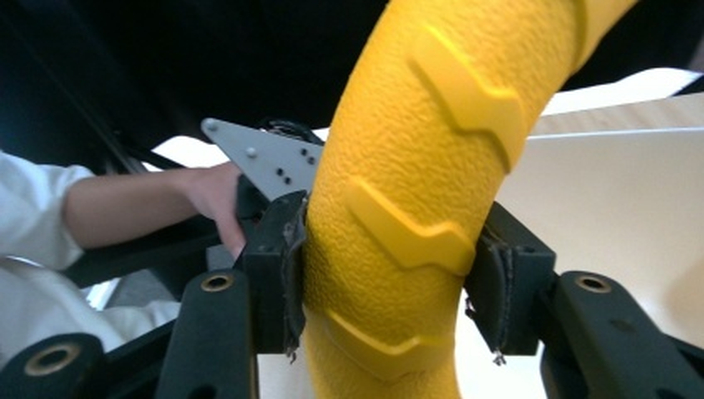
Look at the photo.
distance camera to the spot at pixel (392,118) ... 6.8 centimetres.
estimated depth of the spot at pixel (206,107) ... 129.6 centimetres.
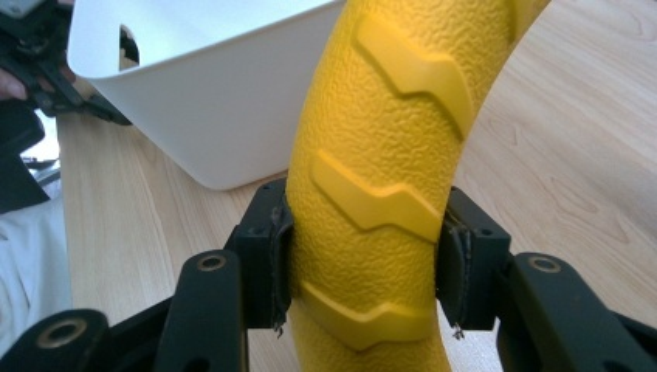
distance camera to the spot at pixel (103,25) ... 23.8 centimetres.
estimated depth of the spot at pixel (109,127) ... 38.0 centimetres.
